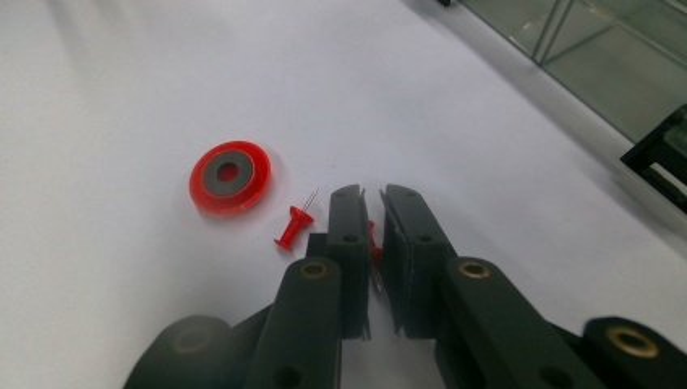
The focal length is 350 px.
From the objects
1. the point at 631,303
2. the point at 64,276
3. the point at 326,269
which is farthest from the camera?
the point at 64,276

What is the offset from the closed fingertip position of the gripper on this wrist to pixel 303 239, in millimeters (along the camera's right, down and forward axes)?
(-22, 8, 4)

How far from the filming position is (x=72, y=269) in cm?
12.4

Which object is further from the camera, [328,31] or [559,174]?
[328,31]

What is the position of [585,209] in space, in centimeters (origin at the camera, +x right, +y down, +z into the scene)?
(7.5, 0.5, 10.9)

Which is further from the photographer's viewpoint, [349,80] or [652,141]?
[349,80]

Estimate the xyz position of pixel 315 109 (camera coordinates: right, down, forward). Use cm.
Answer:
(-1.1, -3.4, 14.0)

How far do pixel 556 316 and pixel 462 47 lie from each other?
10.5 centimetres

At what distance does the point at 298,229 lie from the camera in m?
0.114

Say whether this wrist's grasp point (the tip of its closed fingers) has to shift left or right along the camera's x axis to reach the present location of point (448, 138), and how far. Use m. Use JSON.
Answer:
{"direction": "right", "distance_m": 0.029}

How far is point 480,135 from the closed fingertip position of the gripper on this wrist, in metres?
0.050

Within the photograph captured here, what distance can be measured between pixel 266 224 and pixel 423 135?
64 millimetres

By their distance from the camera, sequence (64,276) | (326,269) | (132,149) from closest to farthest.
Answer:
(326,269) → (64,276) → (132,149)

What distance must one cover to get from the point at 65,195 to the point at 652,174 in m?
0.205

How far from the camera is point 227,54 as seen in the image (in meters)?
0.161

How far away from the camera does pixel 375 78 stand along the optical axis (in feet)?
0.469

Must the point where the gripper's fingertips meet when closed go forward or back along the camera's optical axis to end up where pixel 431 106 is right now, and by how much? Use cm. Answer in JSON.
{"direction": "forward", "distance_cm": 2.1}

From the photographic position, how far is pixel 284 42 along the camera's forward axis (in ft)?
0.523

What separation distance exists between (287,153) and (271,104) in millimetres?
26

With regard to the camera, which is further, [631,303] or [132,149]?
[132,149]

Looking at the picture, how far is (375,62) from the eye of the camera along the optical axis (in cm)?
14.7

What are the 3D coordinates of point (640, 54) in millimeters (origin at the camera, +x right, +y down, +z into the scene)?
(81, -38, 95)

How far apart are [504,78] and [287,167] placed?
8.9 cm

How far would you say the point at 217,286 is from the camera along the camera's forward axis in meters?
0.114

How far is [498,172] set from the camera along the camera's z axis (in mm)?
118

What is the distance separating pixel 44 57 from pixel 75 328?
0.148 meters

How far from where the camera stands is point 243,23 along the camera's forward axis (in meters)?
0.169
